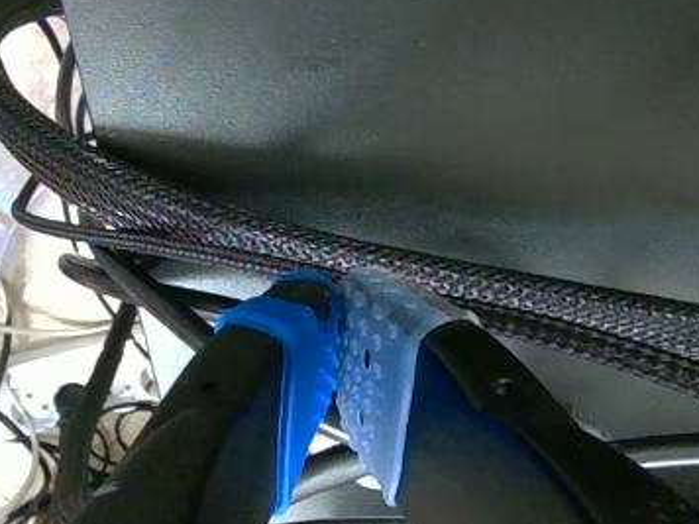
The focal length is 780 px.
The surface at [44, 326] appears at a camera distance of 99.7 cm.
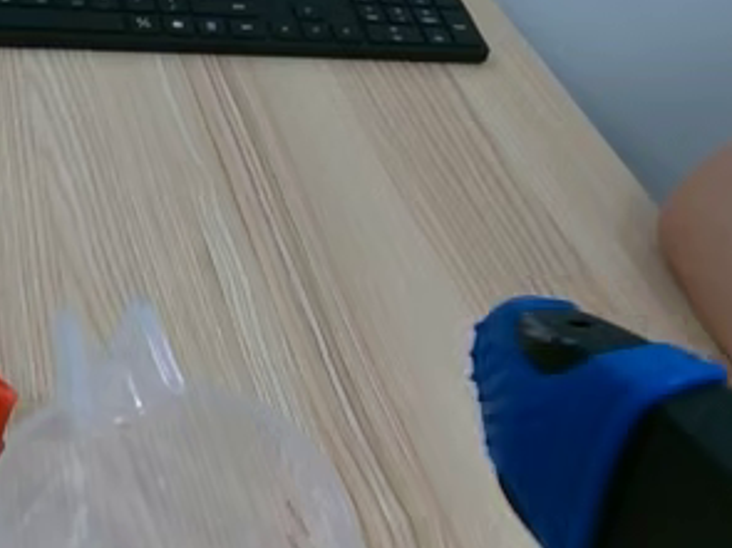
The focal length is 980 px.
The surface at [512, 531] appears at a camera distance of 35.5 cm.
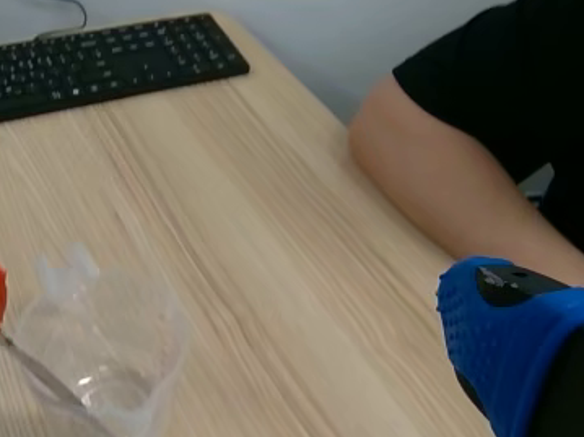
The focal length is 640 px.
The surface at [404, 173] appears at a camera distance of 55.1 cm.
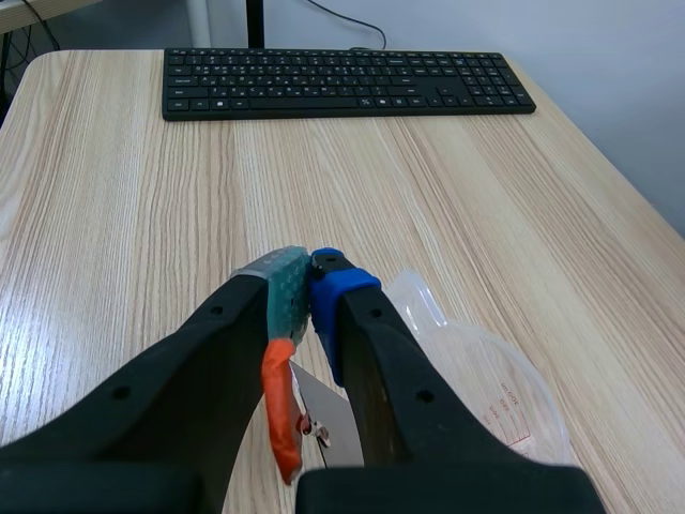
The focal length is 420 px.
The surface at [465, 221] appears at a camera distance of 36.5 cm.
